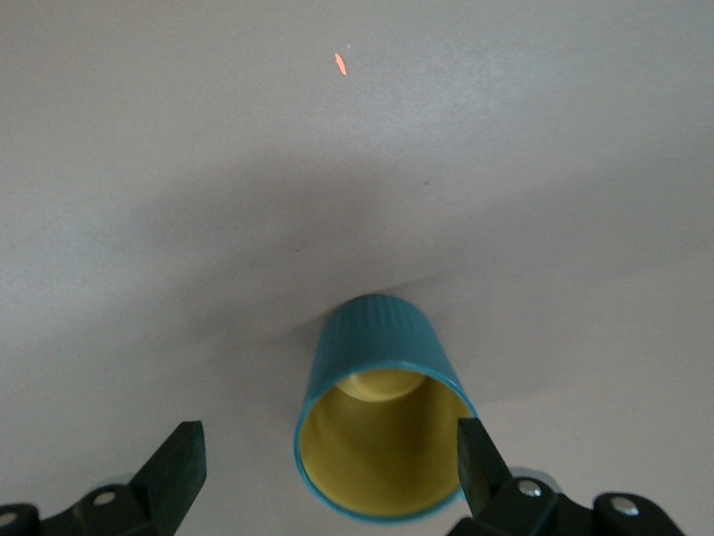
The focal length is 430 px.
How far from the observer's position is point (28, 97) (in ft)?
0.791

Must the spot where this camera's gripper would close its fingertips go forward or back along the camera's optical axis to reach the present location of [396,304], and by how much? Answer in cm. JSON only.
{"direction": "forward", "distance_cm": 9.5}

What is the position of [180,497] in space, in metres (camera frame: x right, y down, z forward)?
(-0.054, 0.068, 0.128)

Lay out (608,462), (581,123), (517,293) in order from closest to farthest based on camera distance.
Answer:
1. (581,123)
2. (517,293)
3. (608,462)

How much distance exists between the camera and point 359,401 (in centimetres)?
28.8

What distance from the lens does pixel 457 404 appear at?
22.7 cm

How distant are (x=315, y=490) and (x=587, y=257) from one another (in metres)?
0.206

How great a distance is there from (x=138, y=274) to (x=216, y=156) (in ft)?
0.295

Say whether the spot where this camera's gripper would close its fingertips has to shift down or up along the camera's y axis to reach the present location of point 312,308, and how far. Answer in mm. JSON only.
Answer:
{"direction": "up", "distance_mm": 35}

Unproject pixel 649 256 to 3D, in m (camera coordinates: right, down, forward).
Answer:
(0.179, -0.008, 0.264)

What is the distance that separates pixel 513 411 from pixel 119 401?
26.9 centimetres

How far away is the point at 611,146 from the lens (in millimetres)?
247

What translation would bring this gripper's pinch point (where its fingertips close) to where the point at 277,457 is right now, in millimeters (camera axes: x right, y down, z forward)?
(-48, 73, 141)

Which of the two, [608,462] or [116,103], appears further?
[608,462]

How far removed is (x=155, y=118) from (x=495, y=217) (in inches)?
8.09

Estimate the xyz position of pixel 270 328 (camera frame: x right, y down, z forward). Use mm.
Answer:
(-57, 38, 278)

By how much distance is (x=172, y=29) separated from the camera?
0.231 metres

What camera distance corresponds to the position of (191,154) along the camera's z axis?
0.249 metres

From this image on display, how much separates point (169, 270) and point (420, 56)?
0.194 meters

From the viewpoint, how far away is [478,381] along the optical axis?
0.944 feet

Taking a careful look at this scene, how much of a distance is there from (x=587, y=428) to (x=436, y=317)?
13.7 cm

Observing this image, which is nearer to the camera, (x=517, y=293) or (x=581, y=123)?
(x=581, y=123)

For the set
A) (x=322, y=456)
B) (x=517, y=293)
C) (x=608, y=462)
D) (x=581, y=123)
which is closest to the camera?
(x=322, y=456)

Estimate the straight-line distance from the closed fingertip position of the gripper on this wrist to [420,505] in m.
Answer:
0.077

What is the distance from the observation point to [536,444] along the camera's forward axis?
0.301 metres

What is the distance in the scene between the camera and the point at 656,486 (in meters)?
0.310

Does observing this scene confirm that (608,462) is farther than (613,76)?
Yes
